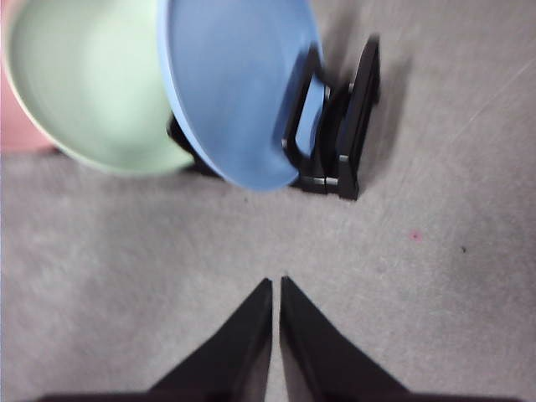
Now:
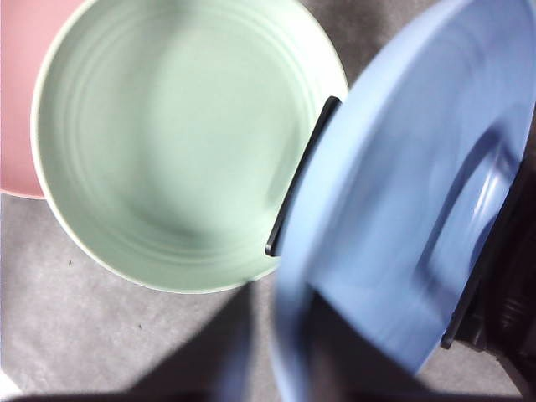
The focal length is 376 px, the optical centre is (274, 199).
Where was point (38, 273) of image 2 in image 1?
out of view
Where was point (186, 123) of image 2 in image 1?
[112, 62]
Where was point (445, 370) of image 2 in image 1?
[312, 216]
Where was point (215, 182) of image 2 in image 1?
[134, 107]
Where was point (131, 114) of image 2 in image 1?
[73, 47]
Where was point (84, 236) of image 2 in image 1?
[33, 109]
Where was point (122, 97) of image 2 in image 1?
[69, 34]
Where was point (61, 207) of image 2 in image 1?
[19, 83]
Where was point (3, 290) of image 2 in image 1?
out of view
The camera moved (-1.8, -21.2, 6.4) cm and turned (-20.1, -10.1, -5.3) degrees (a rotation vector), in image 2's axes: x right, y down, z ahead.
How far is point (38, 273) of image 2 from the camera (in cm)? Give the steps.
Match in image 1: out of view, so can't triangulate
Estimated depth: about 41.6 cm
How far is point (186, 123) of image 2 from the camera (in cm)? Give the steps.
Match in image 1: (112, 62)
Lens distortion: small
With the camera's turn undone = (112, 62) rotated by (20.1, 10.1, 5.3) degrees = (181, -117)
Parallax in y = -117 - 123 = -240 px
Pixels from centre = -117 - 199 = -316 px
Depth = (focal length * move down - pixels from centre * move ahead) / parallax = (376 * (-21.2) - (-316) * 6.4) / (-240) = (-7971.2 - (-2022.4)) / (-240) = -5948.8 / (-240) = 24.8 cm
